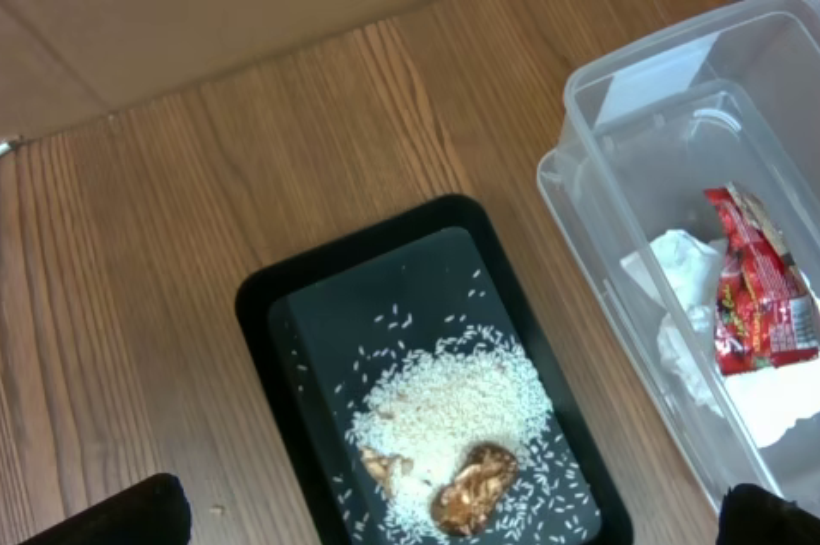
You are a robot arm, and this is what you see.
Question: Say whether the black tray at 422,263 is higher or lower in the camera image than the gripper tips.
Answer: The black tray at 422,263 is higher in the camera image.

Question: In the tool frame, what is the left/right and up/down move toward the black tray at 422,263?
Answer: To line the gripper up with the black tray at 422,263 in its own frame, it should move 2.6 cm to the left and 8.1 cm down.

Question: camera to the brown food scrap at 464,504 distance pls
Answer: 38.0 cm from the camera.

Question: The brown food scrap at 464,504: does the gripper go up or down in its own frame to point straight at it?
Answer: You'd move down.

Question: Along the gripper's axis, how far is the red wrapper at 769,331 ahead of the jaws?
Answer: 24.7 cm more.

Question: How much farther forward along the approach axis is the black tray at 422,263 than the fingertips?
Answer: About 32.5 cm along the axis.

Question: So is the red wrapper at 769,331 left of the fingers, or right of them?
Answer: For the red wrapper at 769,331, it's right.

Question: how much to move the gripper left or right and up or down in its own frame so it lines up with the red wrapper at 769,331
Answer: It's 20.3 cm to the right and 9.8 cm down.

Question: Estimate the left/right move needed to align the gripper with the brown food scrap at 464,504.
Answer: 0.5 cm to the right or so.

